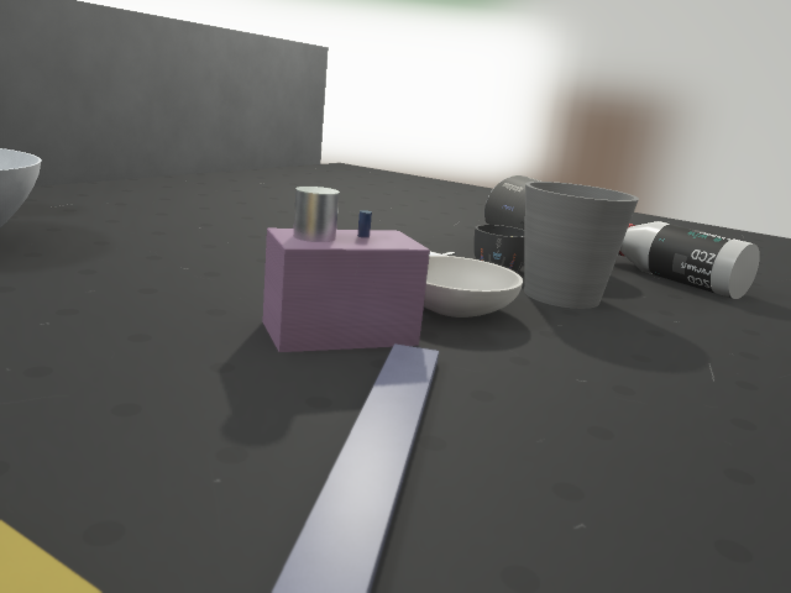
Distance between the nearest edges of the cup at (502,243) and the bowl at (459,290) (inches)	2.5
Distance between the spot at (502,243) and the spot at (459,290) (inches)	5.7
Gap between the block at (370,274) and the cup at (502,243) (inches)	5.9
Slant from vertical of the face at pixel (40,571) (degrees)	90
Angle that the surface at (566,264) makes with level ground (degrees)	81
